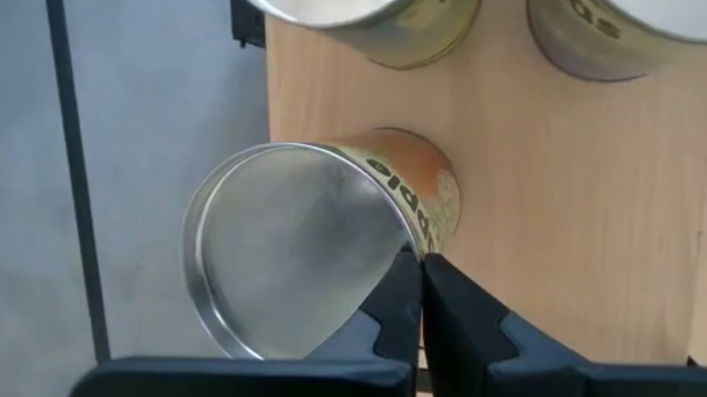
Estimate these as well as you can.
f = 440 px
Question: Between the surface at x=171, y=125 and the orange-labelled can at x=333, y=241, which is at greater depth? Answer in a sentence.
Answer: The surface at x=171, y=125 is the more distant one.

Question: Depth reading at the surface at x=341, y=223? Roughly is fine. Answer in a sentence.
Answer: It's about 135mm away.

Question: please estimate depth for the surface at x=479, y=207
Roughly is fine. Tell me briefly.
Answer: About 196mm.

